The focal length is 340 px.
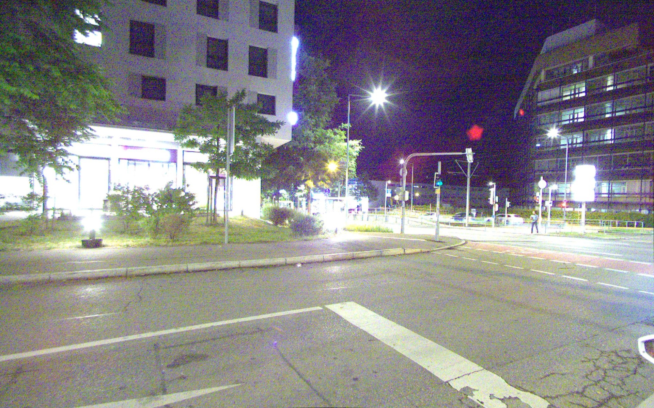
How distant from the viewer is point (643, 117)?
152 ft

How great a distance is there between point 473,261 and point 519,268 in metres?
1.08

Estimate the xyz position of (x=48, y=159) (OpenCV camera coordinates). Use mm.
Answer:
(-7220, -1150, 8632)

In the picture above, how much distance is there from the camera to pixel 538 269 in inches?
315

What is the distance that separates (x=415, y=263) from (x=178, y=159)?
16.1m

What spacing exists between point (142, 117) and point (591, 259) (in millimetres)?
21037

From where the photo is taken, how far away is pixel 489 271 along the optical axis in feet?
24.9

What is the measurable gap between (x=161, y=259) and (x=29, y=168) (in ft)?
16.0

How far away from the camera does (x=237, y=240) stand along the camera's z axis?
9.76 metres

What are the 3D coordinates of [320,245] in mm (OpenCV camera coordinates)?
(-252, 1093, 9633)

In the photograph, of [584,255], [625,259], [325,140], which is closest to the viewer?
[625,259]

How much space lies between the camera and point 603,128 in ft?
170

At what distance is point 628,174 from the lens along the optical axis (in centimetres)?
4782

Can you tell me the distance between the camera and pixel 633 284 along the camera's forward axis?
6.75 meters

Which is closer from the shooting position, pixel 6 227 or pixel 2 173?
pixel 6 227

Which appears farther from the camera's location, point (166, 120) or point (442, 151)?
point (442, 151)

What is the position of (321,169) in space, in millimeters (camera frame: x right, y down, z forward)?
(-727, -3333, 31616)

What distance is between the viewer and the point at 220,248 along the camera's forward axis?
27.9 feet

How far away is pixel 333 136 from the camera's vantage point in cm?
3108

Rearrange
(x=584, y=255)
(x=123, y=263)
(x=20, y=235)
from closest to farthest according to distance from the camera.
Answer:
(x=123, y=263) < (x=20, y=235) < (x=584, y=255)

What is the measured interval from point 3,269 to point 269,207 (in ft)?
39.6

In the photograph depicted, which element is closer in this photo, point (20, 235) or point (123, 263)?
point (123, 263)

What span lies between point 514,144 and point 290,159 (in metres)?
66.5
